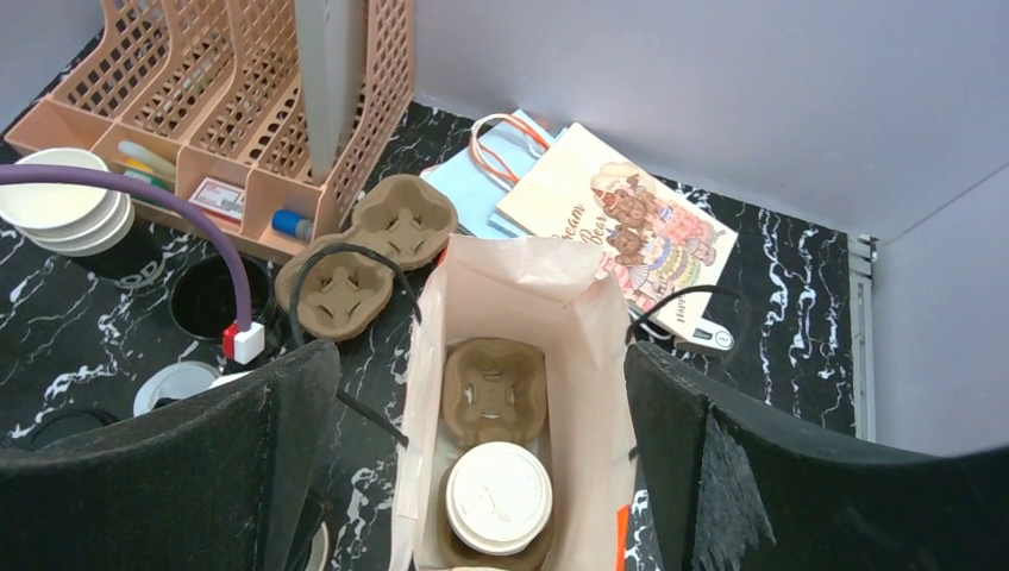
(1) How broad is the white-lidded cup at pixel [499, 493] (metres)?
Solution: 0.089
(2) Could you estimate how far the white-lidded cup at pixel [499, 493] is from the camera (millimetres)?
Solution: 425
